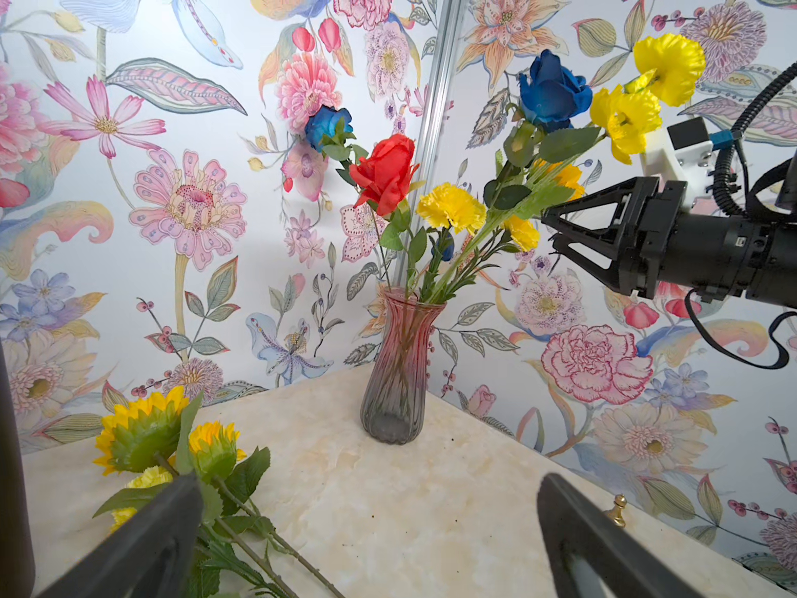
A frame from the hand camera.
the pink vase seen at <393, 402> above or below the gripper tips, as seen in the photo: above
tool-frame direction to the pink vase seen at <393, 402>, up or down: down
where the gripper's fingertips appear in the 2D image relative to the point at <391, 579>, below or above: above
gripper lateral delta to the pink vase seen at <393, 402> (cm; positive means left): -3.5
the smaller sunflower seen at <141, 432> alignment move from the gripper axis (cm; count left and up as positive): (21.5, -16.2)
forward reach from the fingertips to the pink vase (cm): 33.7
